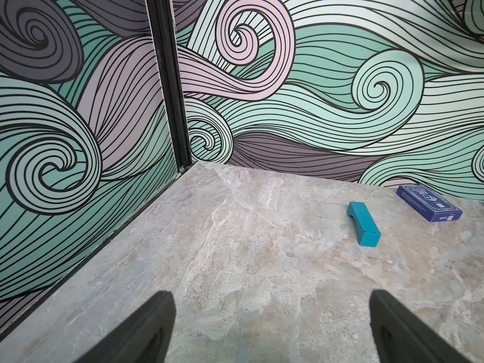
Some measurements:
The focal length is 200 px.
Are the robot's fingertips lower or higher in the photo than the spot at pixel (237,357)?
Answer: higher
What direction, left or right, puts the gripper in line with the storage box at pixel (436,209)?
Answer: right
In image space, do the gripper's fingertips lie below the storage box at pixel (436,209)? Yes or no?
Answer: yes
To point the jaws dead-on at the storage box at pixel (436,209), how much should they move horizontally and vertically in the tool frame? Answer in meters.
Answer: right 0.293 / down 0.110
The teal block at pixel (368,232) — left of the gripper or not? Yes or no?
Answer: no
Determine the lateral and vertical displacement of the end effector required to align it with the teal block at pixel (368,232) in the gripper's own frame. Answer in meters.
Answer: right 0.141 / down 0.102
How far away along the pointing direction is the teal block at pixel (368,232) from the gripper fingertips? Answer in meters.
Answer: 0.171
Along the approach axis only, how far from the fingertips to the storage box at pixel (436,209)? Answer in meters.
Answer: 0.239
